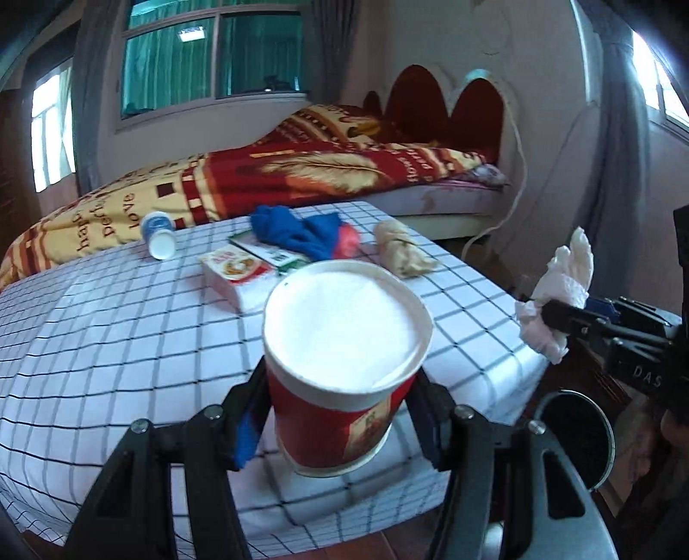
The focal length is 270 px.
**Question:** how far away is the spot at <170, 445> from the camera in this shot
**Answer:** 2.4 in

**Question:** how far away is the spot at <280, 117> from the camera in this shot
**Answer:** 64.7 in

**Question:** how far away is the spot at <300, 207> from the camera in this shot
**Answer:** 23.6 in

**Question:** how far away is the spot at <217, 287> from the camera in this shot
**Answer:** 11.6 in

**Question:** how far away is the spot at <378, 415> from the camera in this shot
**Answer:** 3.2 in

